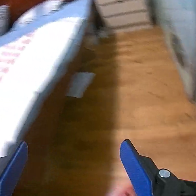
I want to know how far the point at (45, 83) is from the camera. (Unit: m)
0.486 meters
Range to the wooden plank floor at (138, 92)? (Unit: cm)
99.7 centimeters
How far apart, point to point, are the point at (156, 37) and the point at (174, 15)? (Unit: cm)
62.2 centimeters
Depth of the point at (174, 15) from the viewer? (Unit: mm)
792 millimeters
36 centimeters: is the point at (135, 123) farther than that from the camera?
yes
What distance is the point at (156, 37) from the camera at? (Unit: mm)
1401 millimeters
